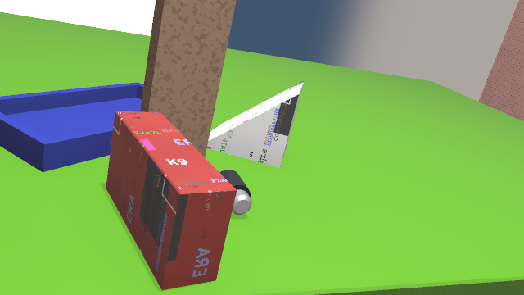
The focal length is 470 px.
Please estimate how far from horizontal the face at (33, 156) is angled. 90°.
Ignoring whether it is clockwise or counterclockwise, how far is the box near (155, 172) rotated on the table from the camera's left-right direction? 59°.
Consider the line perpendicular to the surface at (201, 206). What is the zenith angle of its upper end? 90°.
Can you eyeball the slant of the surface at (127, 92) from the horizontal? 90°.
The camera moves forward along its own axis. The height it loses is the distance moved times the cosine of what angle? 70°.
